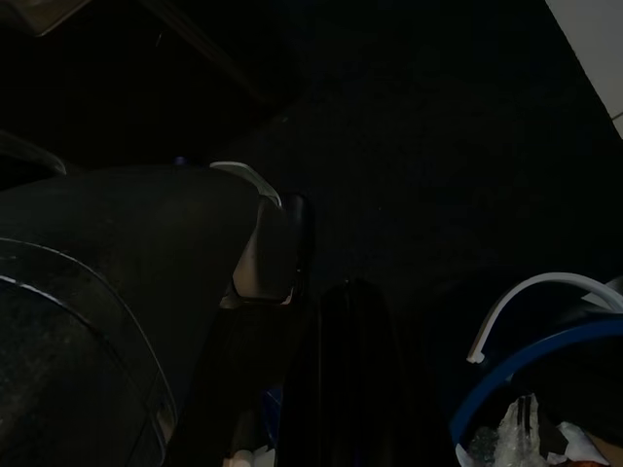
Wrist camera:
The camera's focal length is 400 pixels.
What's the distance from my viewpoint to the point at column 442, row 193? Answer in centimetres. Leave out the unit.
57.7

From the camera, how far is the point at column 88, row 391? Answer in centimetres. Leave out the unit.
9.7

Depth reading at the point at column 363, row 196? Answer in centimetres. Leave out the unit.
59.0

